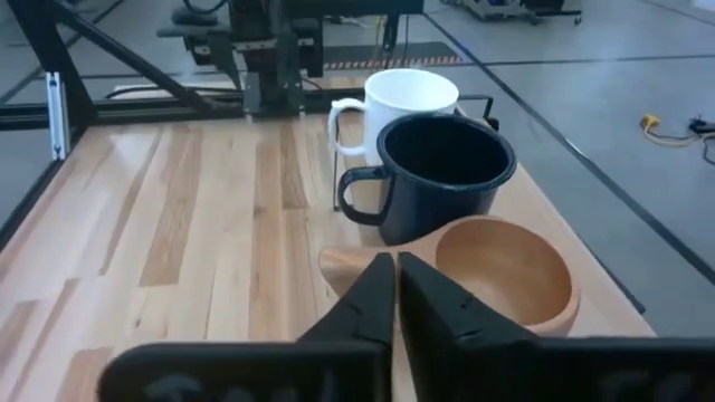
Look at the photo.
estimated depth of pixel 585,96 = 9ft
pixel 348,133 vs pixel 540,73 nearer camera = pixel 348,133
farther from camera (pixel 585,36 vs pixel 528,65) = pixel 585,36
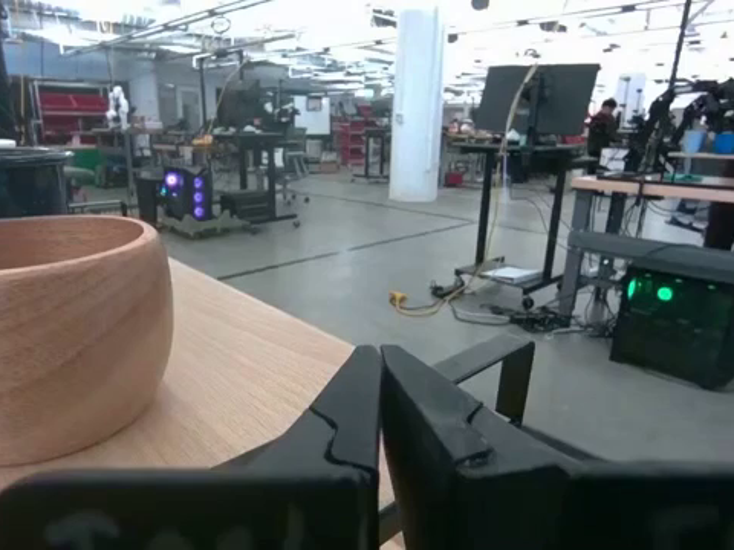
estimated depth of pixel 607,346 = 9ft
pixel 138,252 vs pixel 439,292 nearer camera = pixel 138,252
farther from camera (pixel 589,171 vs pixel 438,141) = pixel 438,141
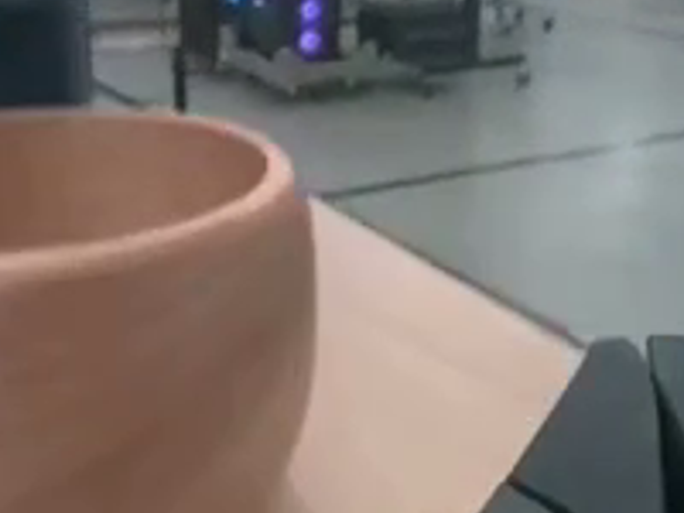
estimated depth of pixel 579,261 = 10ft
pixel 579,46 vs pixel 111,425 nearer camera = pixel 111,425
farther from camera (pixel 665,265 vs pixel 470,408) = pixel 665,265
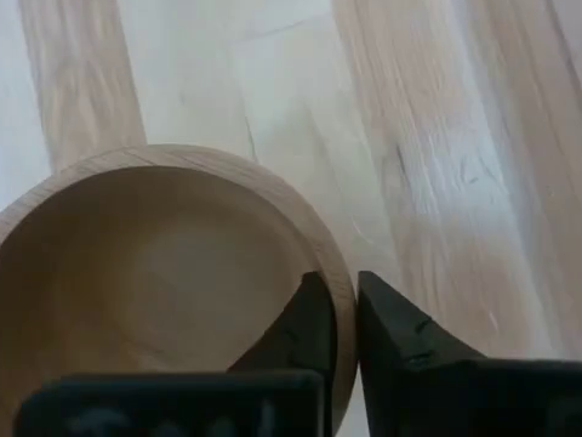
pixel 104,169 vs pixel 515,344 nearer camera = pixel 104,169
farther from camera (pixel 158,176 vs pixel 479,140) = pixel 479,140
